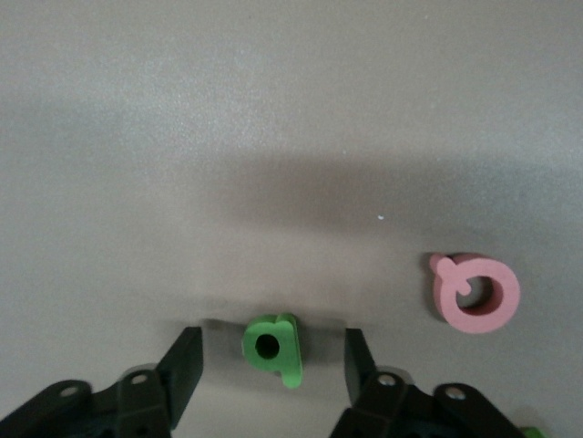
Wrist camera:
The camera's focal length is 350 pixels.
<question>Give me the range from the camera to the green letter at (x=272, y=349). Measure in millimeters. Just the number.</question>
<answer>159</answer>
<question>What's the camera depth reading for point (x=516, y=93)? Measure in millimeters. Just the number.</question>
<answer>136</answer>
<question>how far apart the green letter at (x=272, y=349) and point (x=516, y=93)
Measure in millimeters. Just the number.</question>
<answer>146</answer>
